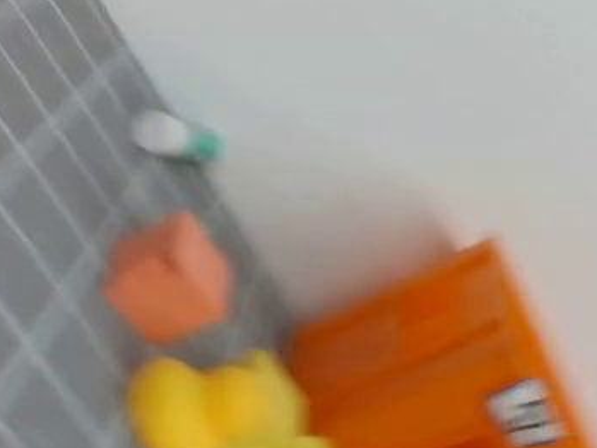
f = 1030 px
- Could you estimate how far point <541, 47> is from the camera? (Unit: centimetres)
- 55.8 cm
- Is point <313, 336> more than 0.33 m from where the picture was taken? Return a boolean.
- true
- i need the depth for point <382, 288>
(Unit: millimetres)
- 614 mm
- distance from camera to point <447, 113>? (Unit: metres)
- 0.575 m
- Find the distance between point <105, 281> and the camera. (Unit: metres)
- 0.438 m
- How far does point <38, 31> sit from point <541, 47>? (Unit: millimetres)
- 258 mm
